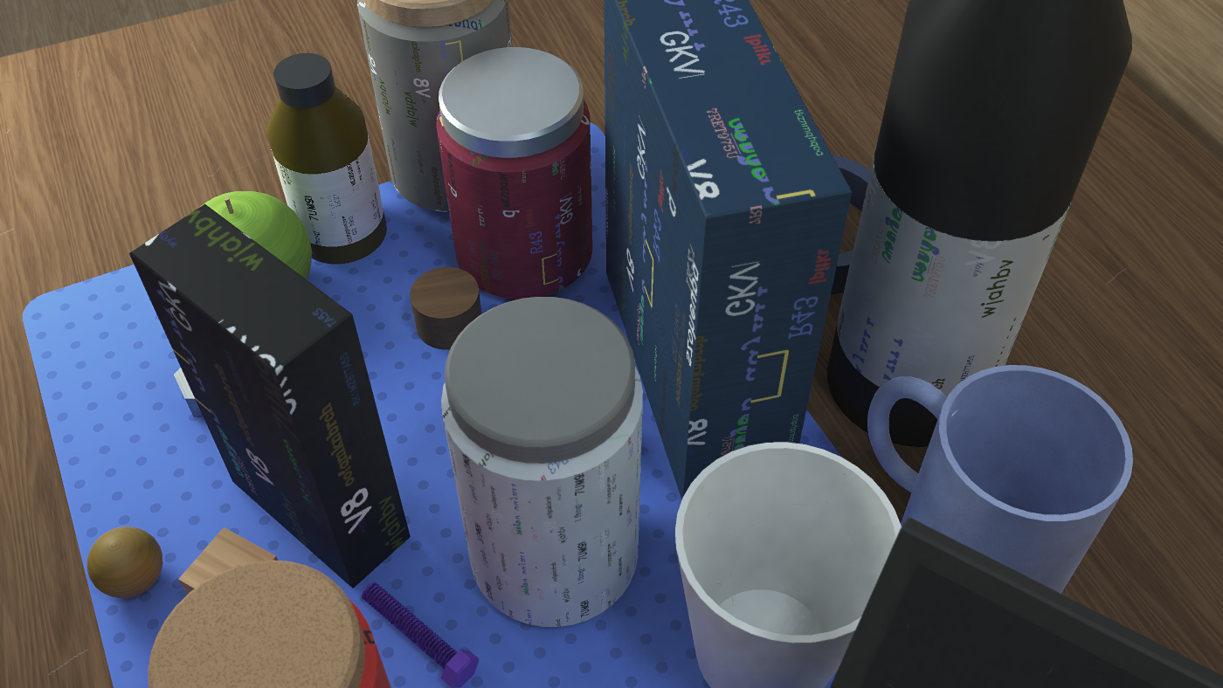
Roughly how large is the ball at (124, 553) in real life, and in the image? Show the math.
Real size ≈ 3.2 cm
Edges: (124, 526), (124, 597)
Apparent size = 597 - 526 = 71 px
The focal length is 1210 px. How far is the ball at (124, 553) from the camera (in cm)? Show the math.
Distance = focal length * real size / apparent size = 1210 * 3.2 / 71 = 54.5 cm
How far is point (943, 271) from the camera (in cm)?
53.2
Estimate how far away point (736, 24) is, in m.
0.53
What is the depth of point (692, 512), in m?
0.50
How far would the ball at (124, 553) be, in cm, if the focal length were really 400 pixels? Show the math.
Distance = focal length * real size / apparent size = 400 * 3.2 / 71 = 18.0 cm
